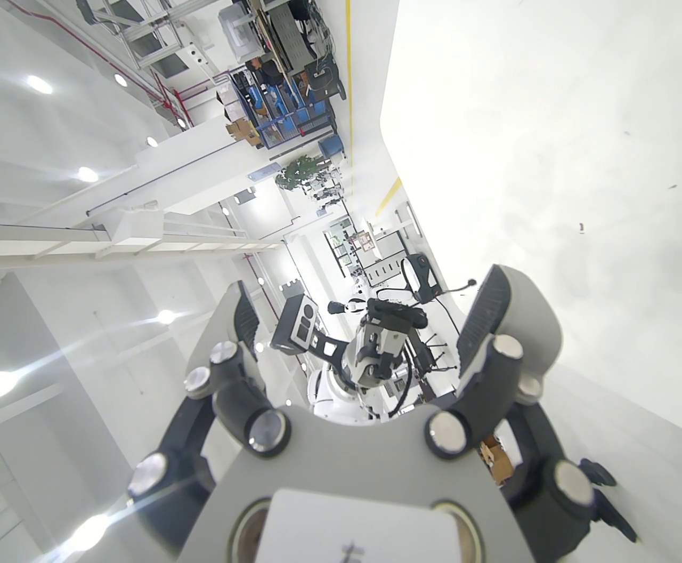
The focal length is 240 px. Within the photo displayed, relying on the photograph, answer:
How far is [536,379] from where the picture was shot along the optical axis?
0.244 feet

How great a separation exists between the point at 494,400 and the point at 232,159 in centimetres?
571.9

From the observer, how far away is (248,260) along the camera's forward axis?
7.556m

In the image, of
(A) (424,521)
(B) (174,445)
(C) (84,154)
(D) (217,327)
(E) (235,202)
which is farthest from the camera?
(E) (235,202)

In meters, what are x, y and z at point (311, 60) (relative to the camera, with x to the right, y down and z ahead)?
(-0.712, -2.913, 3.422)

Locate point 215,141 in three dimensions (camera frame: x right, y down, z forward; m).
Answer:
(-2.857, -2.391, 4.653)

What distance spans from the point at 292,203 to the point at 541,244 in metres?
7.303

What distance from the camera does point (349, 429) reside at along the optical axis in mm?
58

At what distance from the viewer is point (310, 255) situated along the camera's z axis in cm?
719.6

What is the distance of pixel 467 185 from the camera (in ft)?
1.261

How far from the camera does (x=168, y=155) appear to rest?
458.5 centimetres

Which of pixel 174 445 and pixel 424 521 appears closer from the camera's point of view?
pixel 424 521

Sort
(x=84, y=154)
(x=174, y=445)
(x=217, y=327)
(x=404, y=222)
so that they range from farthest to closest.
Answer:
(x=84, y=154) > (x=404, y=222) > (x=217, y=327) > (x=174, y=445)

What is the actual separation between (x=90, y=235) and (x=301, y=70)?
181.46 inches

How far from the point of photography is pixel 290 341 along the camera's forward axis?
263mm

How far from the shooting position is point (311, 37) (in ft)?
11.180

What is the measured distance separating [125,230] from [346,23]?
189.24 inches

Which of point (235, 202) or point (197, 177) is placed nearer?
point (197, 177)

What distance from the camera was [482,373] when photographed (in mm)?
66

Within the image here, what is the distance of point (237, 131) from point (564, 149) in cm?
554.7

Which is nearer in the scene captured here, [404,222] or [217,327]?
[217,327]

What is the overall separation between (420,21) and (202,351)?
45.4 centimetres

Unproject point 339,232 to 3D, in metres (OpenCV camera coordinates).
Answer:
(-0.624, -0.873, 6.867)
